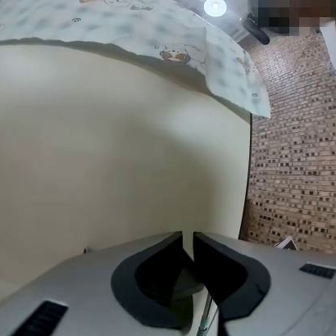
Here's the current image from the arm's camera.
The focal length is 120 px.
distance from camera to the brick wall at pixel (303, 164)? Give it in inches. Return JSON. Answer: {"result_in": 38.1}
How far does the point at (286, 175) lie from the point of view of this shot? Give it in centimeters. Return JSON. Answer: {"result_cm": 116.0}
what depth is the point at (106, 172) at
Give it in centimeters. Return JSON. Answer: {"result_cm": 19.6}
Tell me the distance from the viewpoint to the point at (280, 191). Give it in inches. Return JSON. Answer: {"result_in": 47.6}
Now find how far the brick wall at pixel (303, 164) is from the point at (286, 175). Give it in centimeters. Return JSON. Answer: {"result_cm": 25.6}
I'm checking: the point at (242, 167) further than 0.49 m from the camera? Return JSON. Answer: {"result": false}
